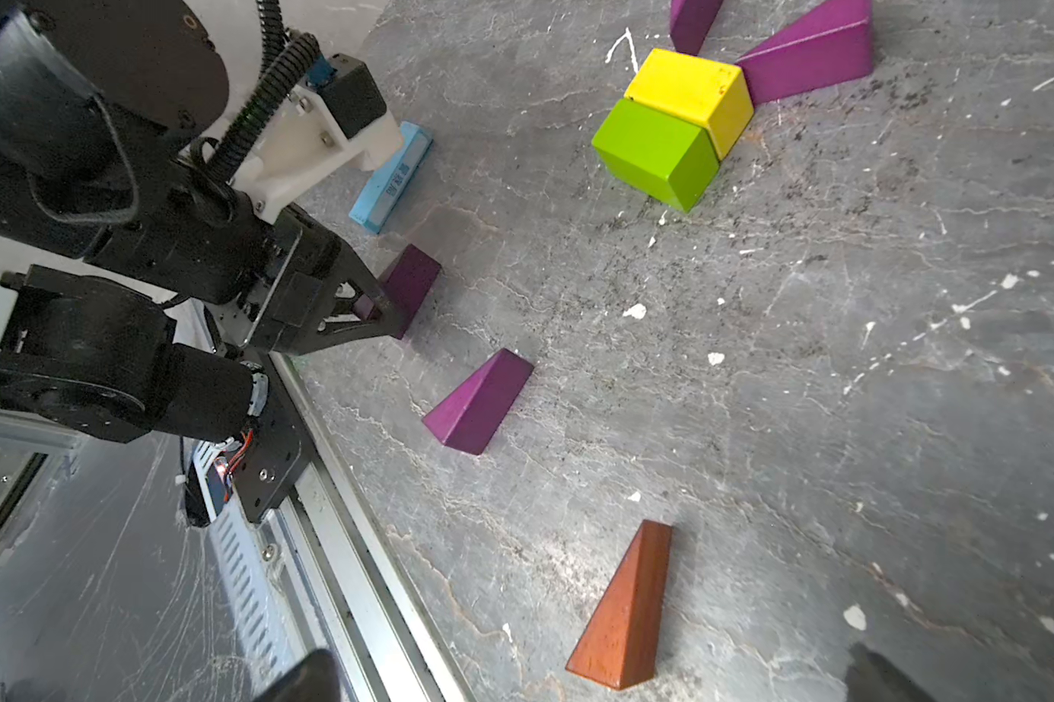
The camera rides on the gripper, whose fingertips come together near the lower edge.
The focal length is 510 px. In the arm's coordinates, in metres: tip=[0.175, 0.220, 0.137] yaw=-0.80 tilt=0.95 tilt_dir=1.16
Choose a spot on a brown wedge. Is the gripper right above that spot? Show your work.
Brown wedge: at (630, 611)
Where the gripper would land: (757, 639)
Offset right in the picture ~ -0.040 m
Offset up in the picture ~ 0.009 m
Picture right, in the arm's axes = (cos(yaw), sin(yaw)) = (cos(-0.80), sin(-0.80)) = (0.697, -0.717)
Picture up, in the arm's axes = (-sin(yaw), cos(yaw)) = (0.717, 0.697)
Move = offset right * picture right + offset up * picture up = -0.040 * (0.697, -0.717) + 0.009 * (0.717, 0.697) = (-0.021, 0.035) m
Goal = tip + move = (0.175, 0.220) + (-0.021, 0.035) = (0.154, 0.255) m
Length of the move = sqrt((-0.021)**2 + 0.035**2) = 0.041 m
Lined up (within 0.02 m)? 0.041 >= 0.02, so no
